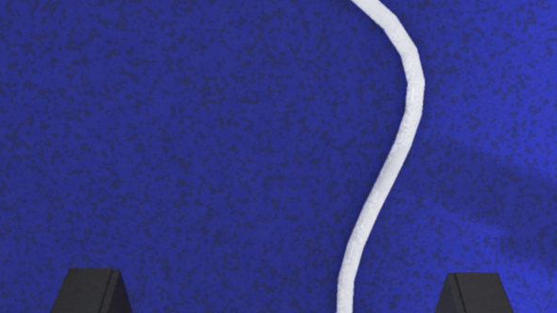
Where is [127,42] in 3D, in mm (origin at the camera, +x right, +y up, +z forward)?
(-52, 39, 190)

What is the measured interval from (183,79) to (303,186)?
5.8 cm

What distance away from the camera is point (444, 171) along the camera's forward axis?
20.5cm

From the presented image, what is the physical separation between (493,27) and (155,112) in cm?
12.4

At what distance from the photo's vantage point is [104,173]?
198 millimetres

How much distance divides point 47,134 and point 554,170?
187 millimetres

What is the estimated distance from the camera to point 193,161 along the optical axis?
0.199m

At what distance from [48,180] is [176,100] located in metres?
0.055

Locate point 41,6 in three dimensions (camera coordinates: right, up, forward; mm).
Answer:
(-80, 51, 186)

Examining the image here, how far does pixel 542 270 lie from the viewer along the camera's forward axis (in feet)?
0.703

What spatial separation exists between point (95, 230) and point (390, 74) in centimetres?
12.1

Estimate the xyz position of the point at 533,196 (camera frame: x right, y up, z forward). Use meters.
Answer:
(0.097, -0.015, 0.208)

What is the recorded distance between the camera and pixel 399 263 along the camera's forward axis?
0.211m

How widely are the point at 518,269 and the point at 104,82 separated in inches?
6.74

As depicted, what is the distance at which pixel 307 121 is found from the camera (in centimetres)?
19.8

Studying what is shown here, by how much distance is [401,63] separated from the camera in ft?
0.643

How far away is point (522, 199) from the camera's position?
0.683 feet

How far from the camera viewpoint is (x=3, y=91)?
7.52 inches
